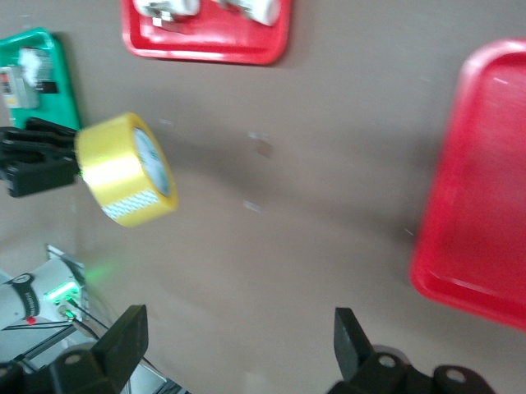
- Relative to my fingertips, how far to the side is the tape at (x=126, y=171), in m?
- About 0.096 m left, I think.
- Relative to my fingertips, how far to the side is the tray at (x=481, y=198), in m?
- About 0.290 m right, I think.
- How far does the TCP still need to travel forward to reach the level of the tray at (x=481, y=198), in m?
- 0.243 m from the fingertips.
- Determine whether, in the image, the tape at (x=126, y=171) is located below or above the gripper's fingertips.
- In the image, the tape at (x=126, y=171) is above the gripper's fingertips.
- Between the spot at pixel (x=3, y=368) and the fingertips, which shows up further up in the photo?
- The fingertips are further up in the photo.
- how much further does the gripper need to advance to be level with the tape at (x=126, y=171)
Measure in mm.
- It's 93 mm.
